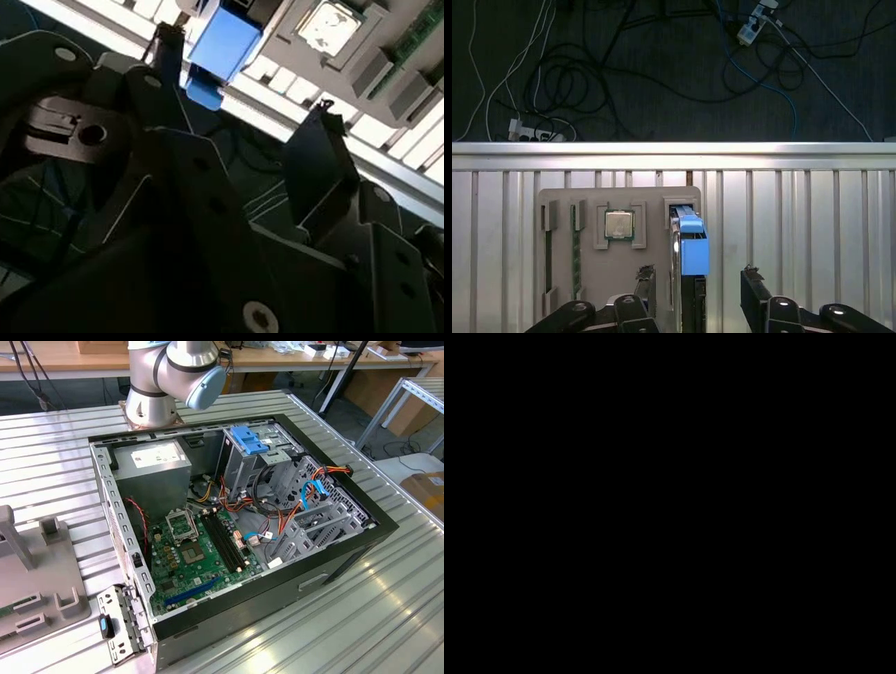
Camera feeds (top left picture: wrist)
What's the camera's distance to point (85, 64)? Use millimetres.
About 105 mm from the camera.
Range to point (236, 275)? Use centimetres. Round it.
7 cm from the camera.
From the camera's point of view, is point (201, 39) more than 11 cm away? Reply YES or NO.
YES.
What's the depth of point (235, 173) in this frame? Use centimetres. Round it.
Somewhere near 144 cm.
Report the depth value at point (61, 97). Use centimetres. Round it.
It's roughly 10 cm from the lens.
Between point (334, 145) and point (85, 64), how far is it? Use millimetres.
Looks like 74 mm.
